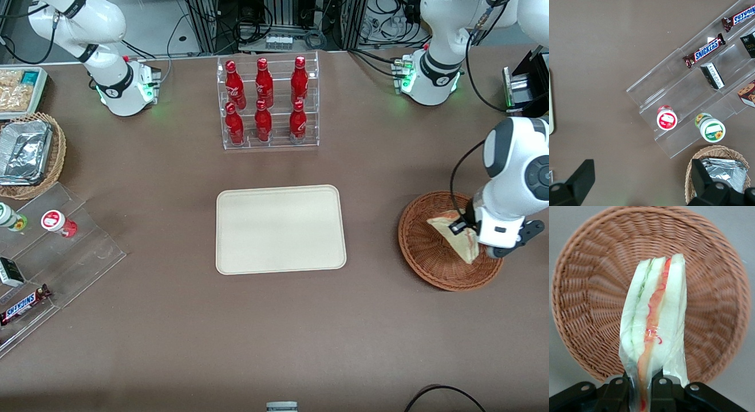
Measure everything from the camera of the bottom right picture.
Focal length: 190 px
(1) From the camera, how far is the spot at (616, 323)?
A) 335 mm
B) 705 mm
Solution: A)
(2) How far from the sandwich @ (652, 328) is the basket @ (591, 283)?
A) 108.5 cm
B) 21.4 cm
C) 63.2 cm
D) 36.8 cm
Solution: B)
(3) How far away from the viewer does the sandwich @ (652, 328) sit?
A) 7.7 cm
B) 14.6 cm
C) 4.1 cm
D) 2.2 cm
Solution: B)
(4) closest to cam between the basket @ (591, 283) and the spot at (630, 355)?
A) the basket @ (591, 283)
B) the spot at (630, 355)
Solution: B)
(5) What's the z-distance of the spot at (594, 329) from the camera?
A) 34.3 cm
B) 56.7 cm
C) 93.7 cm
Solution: A)
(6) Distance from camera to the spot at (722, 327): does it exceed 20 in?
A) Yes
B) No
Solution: B)
